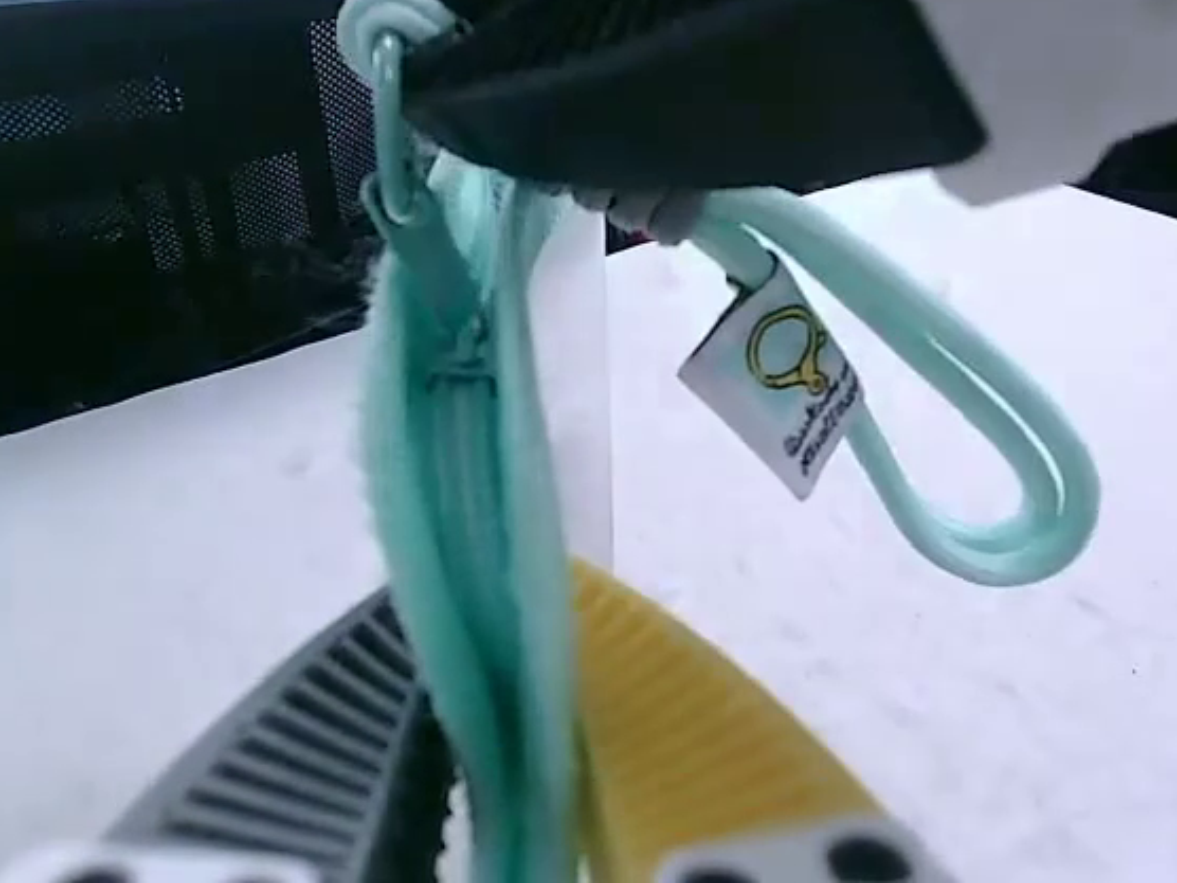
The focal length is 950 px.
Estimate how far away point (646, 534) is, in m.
0.388
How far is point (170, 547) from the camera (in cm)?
39.2
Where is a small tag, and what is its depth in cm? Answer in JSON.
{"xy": [771, 369], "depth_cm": 15.6}
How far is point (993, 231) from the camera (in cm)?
62.9
